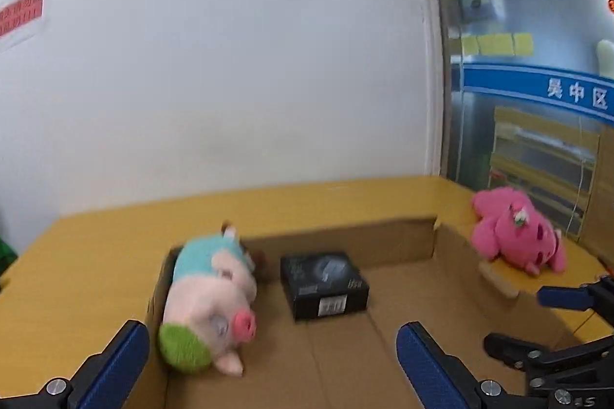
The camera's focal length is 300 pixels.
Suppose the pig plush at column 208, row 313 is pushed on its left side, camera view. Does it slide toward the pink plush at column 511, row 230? yes
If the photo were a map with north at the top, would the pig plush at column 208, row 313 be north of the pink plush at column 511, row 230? no
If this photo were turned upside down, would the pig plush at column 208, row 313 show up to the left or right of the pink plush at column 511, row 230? right
